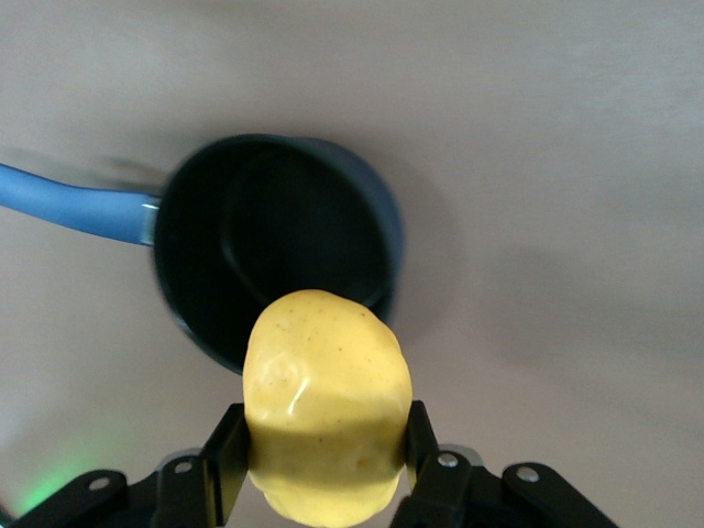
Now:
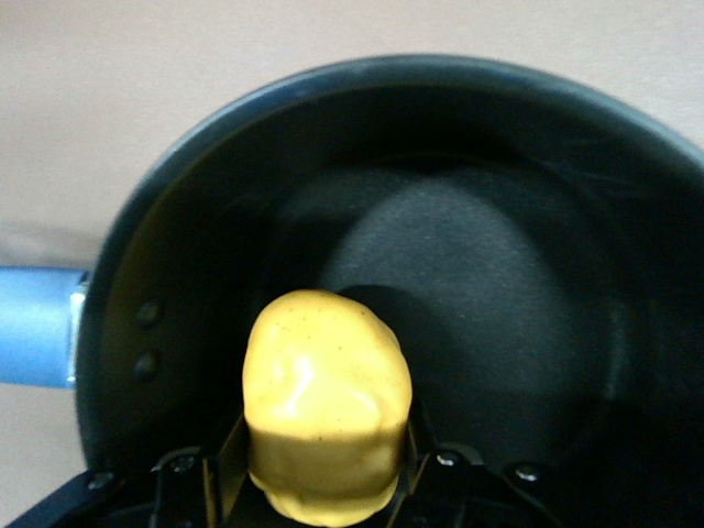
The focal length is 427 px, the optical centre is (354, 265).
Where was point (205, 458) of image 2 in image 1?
on the gripper
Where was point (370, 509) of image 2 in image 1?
moved
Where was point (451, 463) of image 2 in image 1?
on the gripper
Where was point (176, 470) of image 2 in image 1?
on the gripper
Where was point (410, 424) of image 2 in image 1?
on the gripper
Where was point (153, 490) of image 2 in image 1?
on the gripper
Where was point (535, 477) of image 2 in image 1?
on the gripper
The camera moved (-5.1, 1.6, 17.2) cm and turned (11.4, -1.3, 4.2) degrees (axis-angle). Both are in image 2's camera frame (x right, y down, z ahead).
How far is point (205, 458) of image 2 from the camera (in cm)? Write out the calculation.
Same point in image 1: it moves with the camera, so can't triangulate
Depth ≈ 11.8 cm
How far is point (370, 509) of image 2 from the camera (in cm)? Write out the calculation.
Same point in image 1: it moved, so can't triangulate
Depth ≈ 13.4 cm
